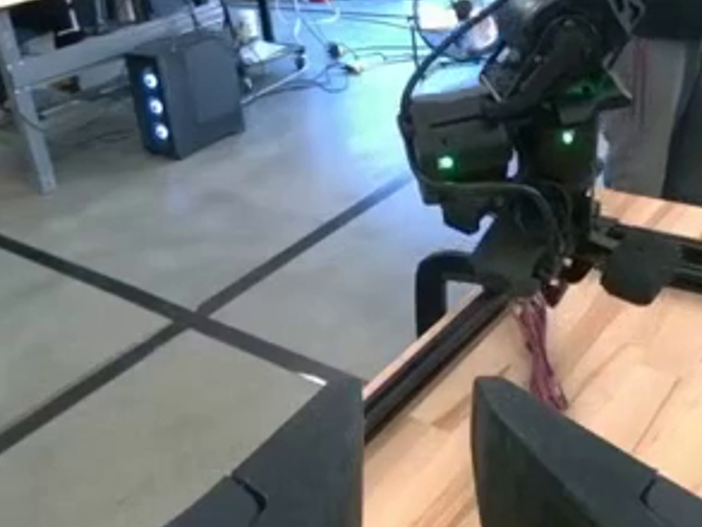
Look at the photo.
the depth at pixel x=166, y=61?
Roughly 3.61m
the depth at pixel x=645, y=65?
Roughly 1.89m
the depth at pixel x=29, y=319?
Roughly 2.57m
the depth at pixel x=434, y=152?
Roughly 0.54m
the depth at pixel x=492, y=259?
Roughly 0.57m
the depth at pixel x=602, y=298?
Roughly 0.76m
